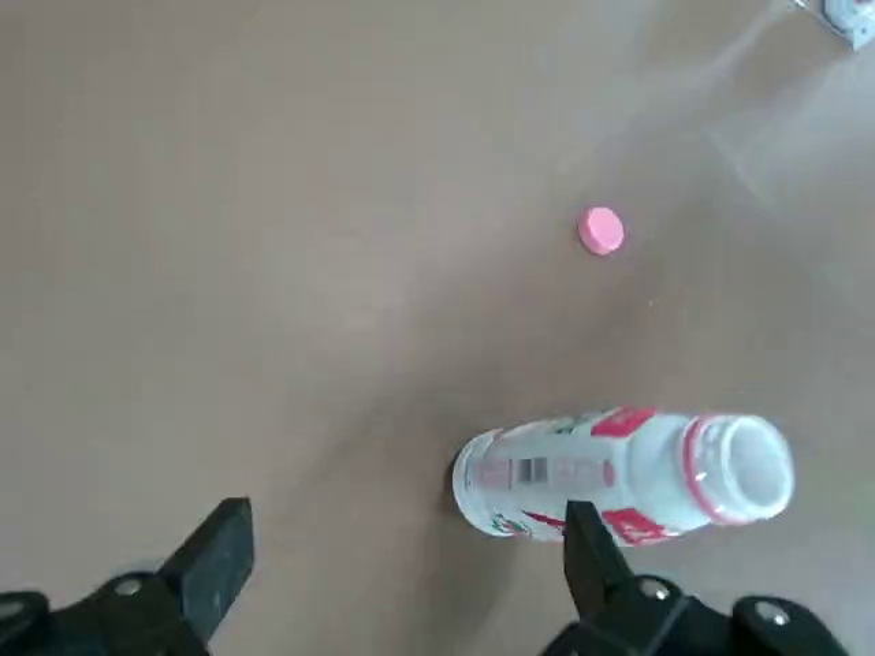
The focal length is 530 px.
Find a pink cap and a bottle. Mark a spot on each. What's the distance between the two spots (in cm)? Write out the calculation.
Pink cap: pixel (599, 226), depth ≈ 45.3 cm
Bottle: pixel (661, 474), depth ≈ 20.9 cm
Difference across the image ≈ 15.7 cm
Depth difference = 45.3 − 20.9 = 24.4 cm
Distance = √(difference across the image² + depth difference²) = √(15.7² + 24.4²) = 29.0 cm
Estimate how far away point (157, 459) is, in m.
0.286
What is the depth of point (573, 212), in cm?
45.8
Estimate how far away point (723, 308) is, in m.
0.505
